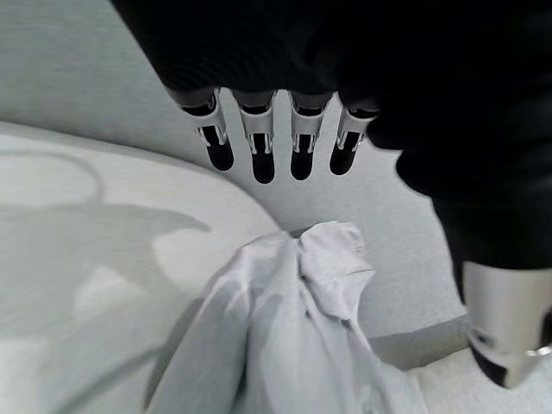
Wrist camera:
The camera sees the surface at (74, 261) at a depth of 19.9 cm.
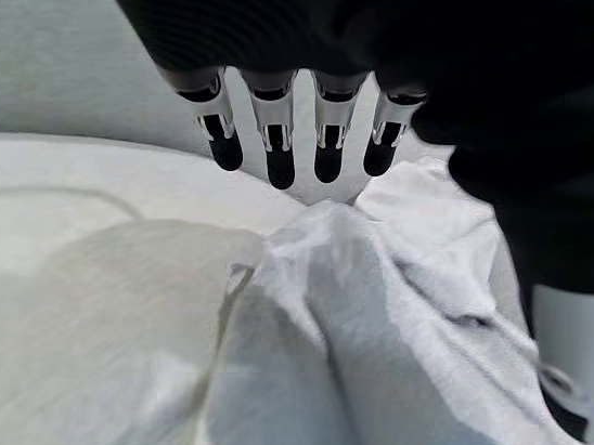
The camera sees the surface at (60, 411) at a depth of 10.4 cm.
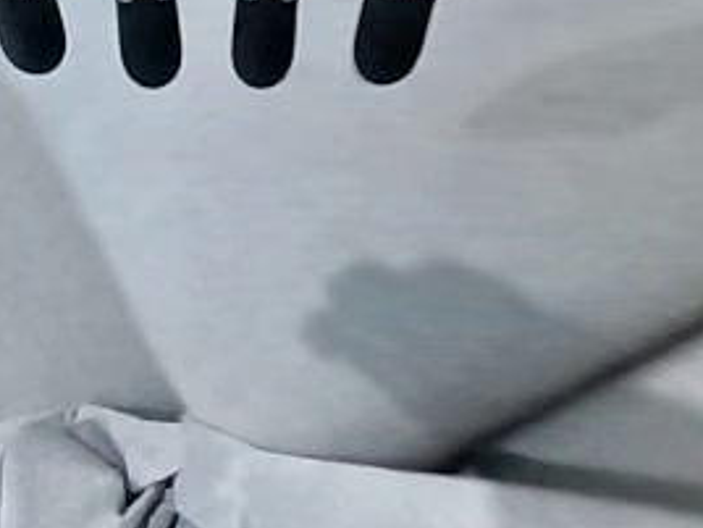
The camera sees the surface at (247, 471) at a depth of 30.3 cm.
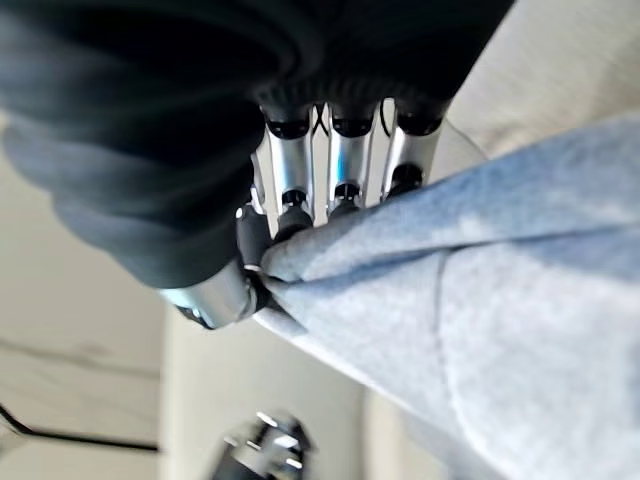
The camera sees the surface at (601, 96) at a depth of 21.4 cm.
